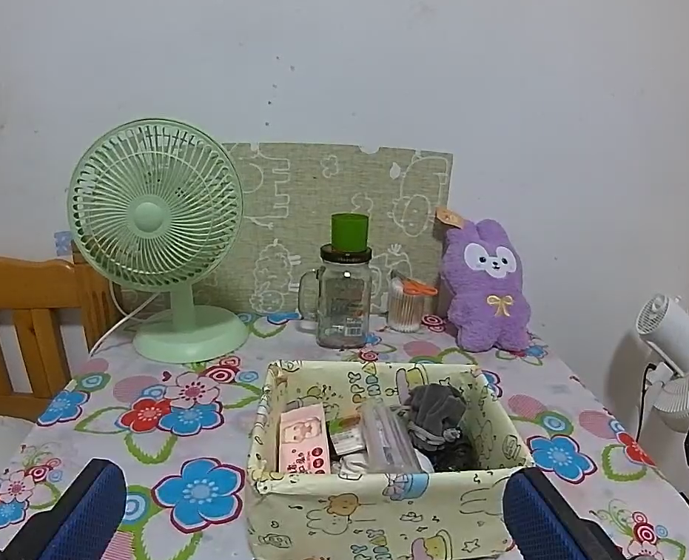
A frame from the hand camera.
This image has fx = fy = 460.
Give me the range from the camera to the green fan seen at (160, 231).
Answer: 48.9 cm
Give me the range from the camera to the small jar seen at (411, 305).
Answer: 71.0 cm
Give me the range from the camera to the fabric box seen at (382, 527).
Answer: 27.5 cm
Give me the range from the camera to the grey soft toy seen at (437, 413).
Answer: 35.6 cm
